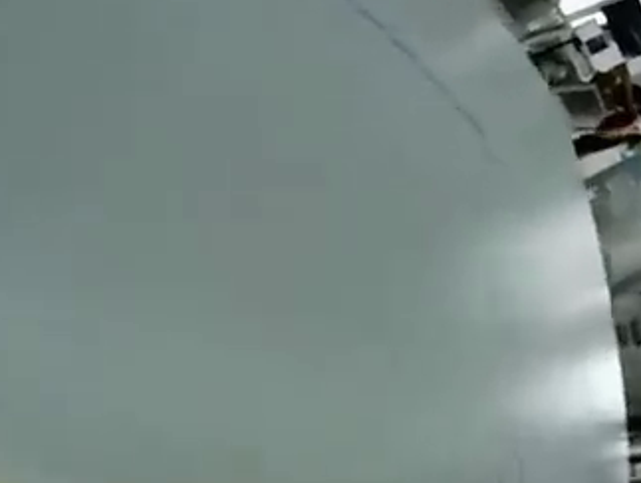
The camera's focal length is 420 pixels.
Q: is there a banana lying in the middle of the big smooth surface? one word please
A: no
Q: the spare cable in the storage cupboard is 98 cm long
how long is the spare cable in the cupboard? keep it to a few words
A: 98 cm
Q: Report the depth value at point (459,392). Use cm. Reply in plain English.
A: Depth: 22.0 centimeters.
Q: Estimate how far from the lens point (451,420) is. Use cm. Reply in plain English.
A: Estimated at 20.6 centimeters.
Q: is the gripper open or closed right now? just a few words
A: can't tell, no gripper visible
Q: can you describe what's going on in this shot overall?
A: a big, smooth grey-green surface with a curved edge fills most of the view, with a thin dark line near the top and bright glare along the right side. past the edge on the right there's a blurry, cluttered background that's hard to make out.
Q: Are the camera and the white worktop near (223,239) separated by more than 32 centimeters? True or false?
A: False
